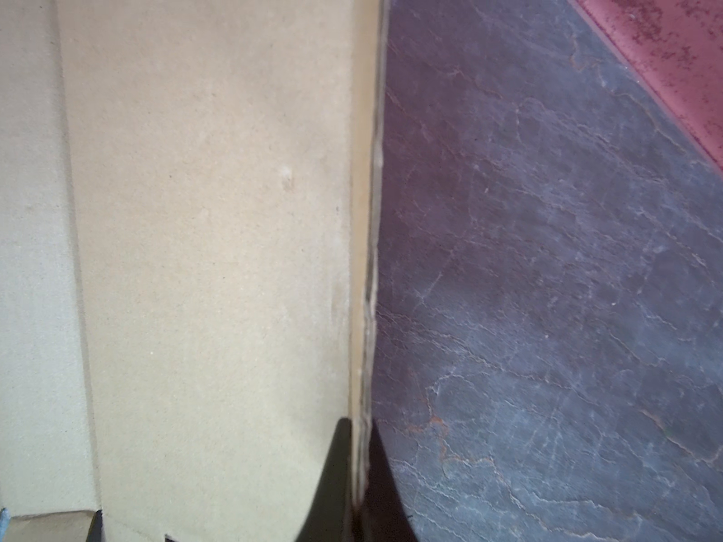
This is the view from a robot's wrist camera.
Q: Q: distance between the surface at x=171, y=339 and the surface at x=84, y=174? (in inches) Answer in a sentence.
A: The Euclidean distance from the surface at x=171, y=339 to the surface at x=84, y=174 measures 3.3 inches.
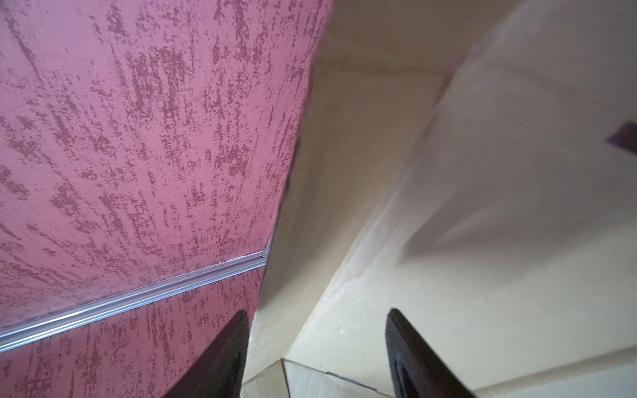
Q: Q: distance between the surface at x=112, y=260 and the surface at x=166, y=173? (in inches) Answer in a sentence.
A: The Euclidean distance from the surface at x=112, y=260 to the surface at x=166, y=173 measures 9.9 inches.
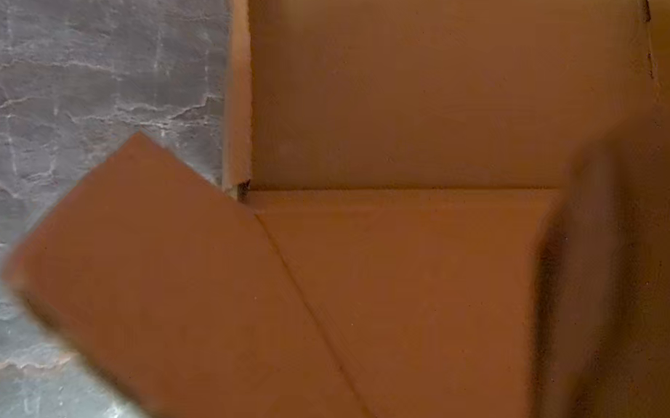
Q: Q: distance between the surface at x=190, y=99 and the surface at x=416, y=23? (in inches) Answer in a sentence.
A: The Euclidean distance from the surface at x=190, y=99 to the surface at x=416, y=23 measures 4.9 inches.
